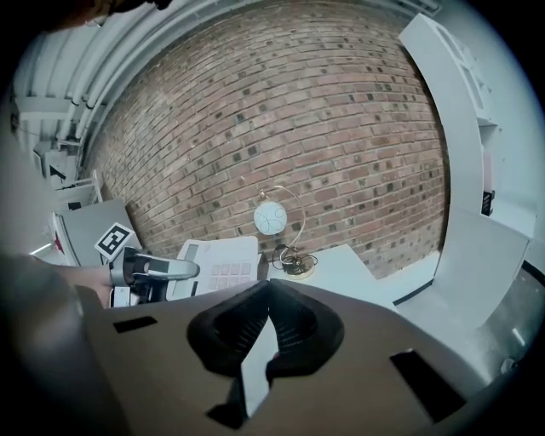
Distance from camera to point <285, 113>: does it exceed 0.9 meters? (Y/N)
N
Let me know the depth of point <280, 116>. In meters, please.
0.50 meters
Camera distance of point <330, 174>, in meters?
0.55 meters
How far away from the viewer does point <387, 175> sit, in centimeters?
50 centimeters
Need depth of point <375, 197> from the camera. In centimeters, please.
54 centimeters
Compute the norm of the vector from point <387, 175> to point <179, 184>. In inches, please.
44 inches
